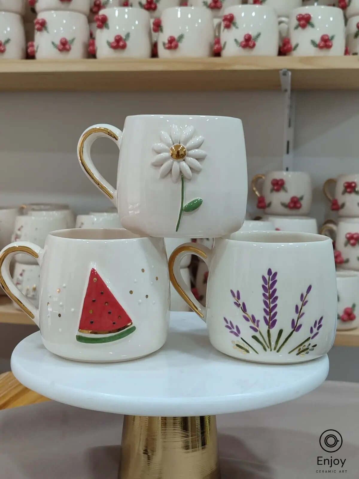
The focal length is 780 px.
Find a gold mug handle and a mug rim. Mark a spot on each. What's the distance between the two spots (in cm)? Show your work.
Gold mug handle: pixel (88, 160), depth: about 58.9 cm
Mug rim: pixel (280, 240), depth: about 59.6 cm
Offset in the image plane: about 15.7 cm
Depth offset = 59.6 - 58.9 = 0.7 cm
Total distance = sqrt(offset in the image plane^2 + depth offset^2) = sqrt(15.7^2 + 0.7^2) = 15.7 cm
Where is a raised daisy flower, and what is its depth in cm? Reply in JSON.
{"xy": [180, 161], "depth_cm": 52.5}
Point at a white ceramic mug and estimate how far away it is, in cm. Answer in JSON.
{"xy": [175, 174], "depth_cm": 52.6}
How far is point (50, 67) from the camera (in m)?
0.79
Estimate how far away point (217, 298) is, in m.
0.55
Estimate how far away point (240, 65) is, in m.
0.74
